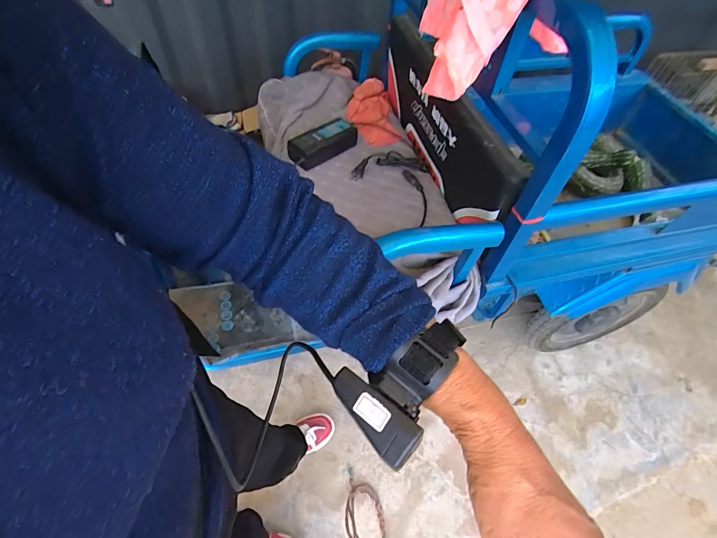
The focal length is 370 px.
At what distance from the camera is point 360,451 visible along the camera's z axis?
1096 mm

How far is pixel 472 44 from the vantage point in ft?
1.93

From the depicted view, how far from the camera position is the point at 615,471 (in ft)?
3.67

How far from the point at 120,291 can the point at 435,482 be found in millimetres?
1141

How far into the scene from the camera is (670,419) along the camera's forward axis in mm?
1182

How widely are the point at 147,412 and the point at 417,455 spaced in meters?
1.08

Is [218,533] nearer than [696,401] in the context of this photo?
Yes

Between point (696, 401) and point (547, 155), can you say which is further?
point (696, 401)

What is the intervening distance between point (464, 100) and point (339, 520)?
1.08m

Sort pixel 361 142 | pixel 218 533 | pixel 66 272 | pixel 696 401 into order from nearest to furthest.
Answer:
pixel 66 272 → pixel 218 533 → pixel 361 142 → pixel 696 401

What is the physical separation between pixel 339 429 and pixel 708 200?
1.07m

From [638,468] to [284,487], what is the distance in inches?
41.54

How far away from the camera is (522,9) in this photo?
547mm

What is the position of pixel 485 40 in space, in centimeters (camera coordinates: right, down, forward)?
(19.7, -35.5, 57.6)

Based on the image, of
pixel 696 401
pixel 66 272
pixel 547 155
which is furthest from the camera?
pixel 696 401

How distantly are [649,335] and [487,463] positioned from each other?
1519 mm

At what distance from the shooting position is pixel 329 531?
39.44 inches

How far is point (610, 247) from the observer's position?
0.81 metres

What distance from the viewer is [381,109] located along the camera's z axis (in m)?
1.09

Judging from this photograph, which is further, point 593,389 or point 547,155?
point 593,389

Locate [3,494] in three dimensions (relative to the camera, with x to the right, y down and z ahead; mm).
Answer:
(-125, 79, 130)

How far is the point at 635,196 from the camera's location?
0.69m

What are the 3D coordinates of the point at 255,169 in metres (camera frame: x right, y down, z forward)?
(-0.064, -0.062, 0.233)
